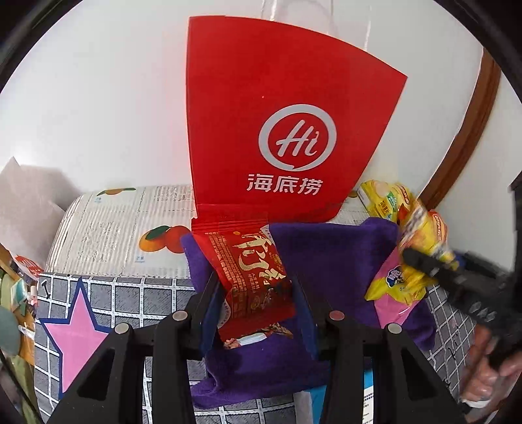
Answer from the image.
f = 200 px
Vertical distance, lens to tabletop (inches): 10
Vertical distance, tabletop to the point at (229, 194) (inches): 3
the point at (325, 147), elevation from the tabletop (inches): 6
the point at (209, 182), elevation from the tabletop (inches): 4
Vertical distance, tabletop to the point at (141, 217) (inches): 0
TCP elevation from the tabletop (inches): 5
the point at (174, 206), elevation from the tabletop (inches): 0
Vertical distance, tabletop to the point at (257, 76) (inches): 9
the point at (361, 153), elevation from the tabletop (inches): 6
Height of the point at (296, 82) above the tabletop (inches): 9
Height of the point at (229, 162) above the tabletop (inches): 5
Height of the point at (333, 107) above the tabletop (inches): 8
